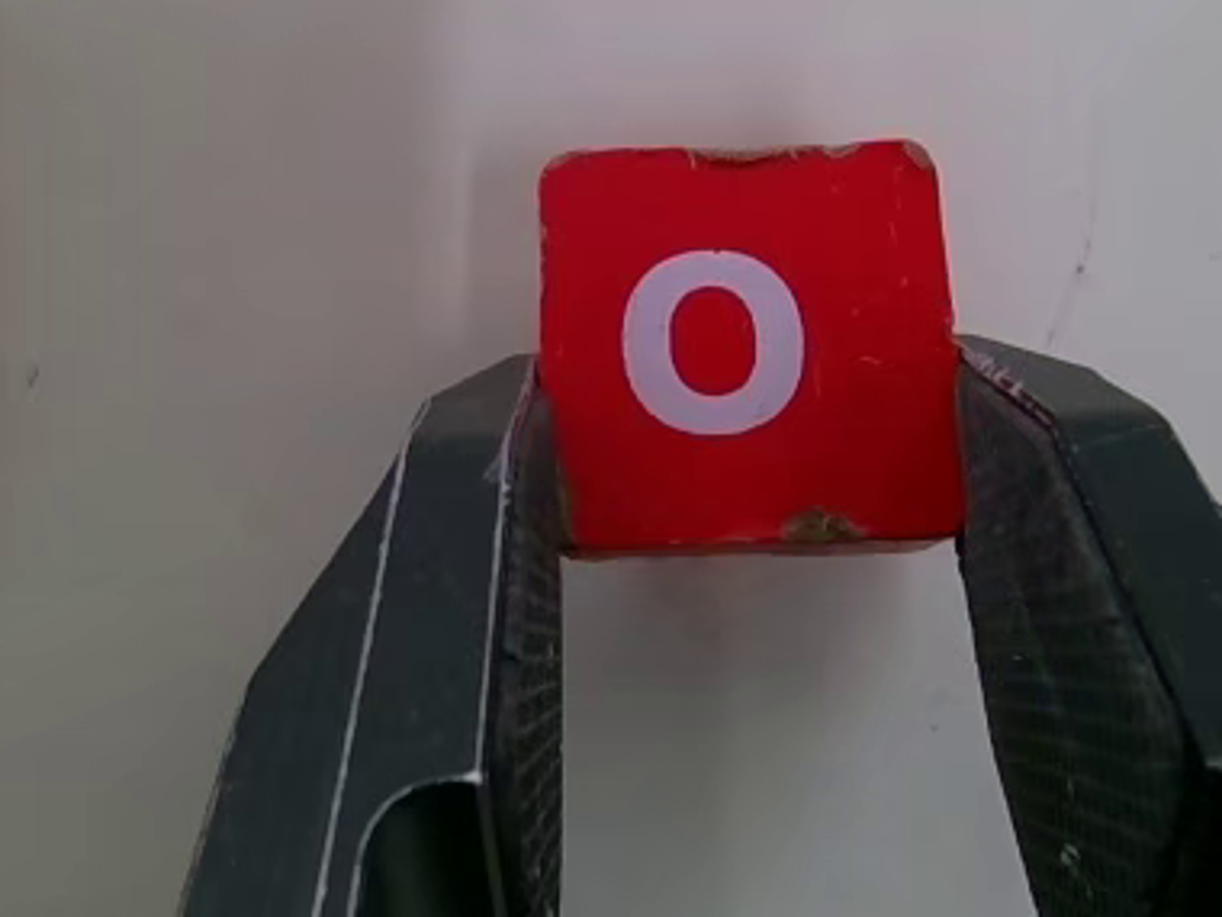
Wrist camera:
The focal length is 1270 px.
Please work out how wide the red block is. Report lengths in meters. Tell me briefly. 0.03 m, roughly.
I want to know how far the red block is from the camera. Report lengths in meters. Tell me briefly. 0.10 m.
